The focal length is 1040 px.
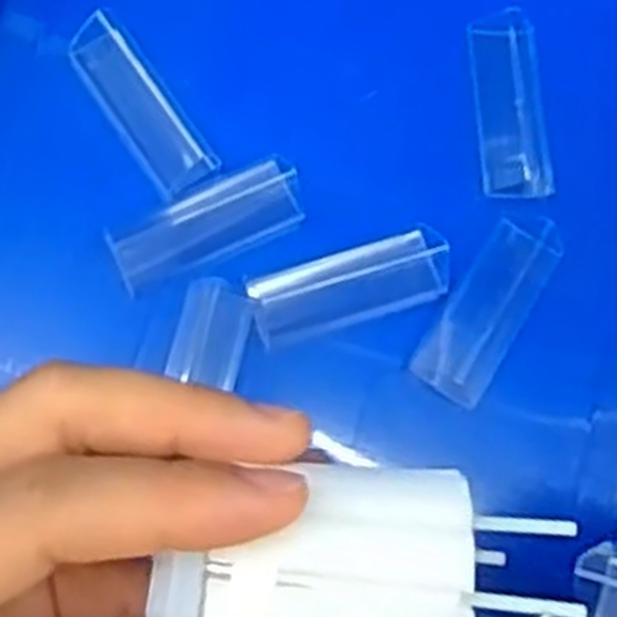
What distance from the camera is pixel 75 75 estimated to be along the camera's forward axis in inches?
11.58

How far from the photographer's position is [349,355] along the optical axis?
28.9 centimetres

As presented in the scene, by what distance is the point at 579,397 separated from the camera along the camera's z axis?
0.979 feet

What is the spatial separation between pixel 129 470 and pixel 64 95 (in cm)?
15.2

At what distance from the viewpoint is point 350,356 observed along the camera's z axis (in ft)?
0.95

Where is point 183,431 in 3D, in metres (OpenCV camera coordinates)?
(-0.023, 0.022, 0.197)

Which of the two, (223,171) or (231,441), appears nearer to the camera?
(231,441)

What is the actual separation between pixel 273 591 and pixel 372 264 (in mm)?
125

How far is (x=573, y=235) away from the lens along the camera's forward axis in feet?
1.03

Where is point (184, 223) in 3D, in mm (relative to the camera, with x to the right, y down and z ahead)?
(-35, -24, 290)

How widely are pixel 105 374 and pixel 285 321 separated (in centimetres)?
9.5

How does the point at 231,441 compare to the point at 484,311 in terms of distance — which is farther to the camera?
the point at 484,311

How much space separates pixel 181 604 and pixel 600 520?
0.14 m

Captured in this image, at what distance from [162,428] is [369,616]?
0.159 ft

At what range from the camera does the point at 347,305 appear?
292 millimetres

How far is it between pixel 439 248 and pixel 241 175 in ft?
0.20

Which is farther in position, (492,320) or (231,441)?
(492,320)

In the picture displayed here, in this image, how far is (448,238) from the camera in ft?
0.98

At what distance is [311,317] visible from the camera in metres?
0.29

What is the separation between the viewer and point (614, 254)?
0.31 metres

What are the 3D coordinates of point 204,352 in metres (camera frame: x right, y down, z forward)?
(-0.028, 0.011, 0.283)
